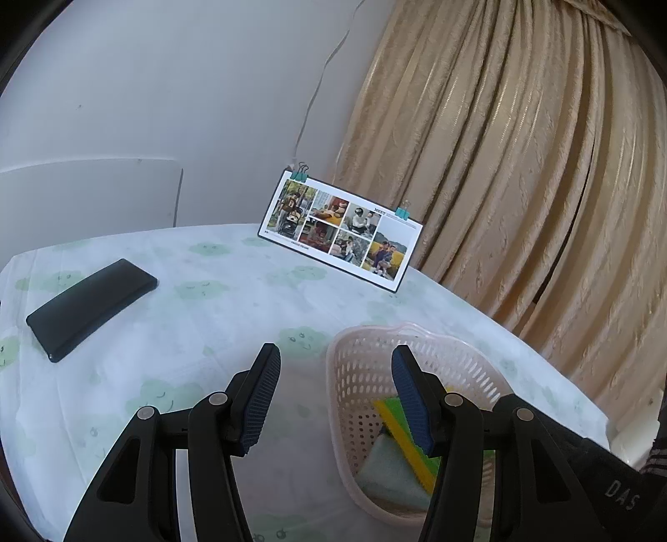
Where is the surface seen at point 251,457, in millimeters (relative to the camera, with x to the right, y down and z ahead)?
(-58, 123, 143)

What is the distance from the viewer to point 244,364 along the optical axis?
21.7 cm

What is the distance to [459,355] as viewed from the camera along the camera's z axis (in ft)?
0.754

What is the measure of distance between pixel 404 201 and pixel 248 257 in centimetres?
74.8

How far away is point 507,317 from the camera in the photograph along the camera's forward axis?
0.770 meters

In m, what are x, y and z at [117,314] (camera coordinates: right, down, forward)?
(-0.217, 0.031, 0.187)

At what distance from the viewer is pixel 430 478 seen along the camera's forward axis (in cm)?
11.8

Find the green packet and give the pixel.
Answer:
(396, 412)

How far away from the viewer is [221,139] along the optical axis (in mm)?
731

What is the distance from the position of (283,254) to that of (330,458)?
0.346 m

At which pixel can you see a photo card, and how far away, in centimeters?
[340, 233], 47.3 centimeters

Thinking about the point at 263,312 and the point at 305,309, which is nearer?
the point at 263,312

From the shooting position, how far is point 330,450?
17.1 centimetres

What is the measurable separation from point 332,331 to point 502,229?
2.770 ft

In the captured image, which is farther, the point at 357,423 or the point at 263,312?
the point at 263,312

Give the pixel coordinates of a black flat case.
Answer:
[89, 306]

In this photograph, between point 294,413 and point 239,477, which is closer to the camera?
point 239,477

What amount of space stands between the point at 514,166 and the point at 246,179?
0.987 m

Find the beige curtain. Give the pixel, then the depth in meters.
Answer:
(520, 166), 0.685 meters

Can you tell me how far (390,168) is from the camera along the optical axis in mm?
970

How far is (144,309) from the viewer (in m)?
0.212
